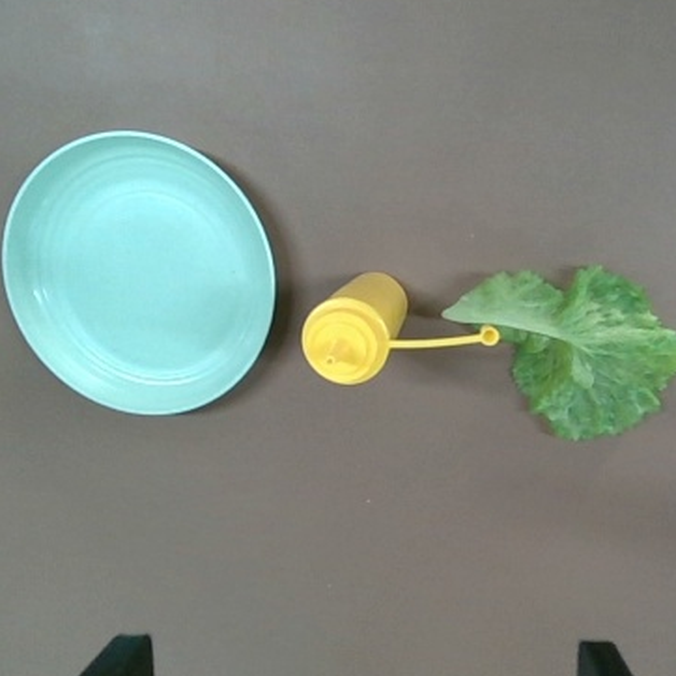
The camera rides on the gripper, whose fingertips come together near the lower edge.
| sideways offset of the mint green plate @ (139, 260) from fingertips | 18.9 centimeters left. |
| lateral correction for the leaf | Right. |
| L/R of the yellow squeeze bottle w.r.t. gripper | Left. |
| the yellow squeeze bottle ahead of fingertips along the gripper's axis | 22.4 centimeters. |
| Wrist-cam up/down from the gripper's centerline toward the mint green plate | Up. |
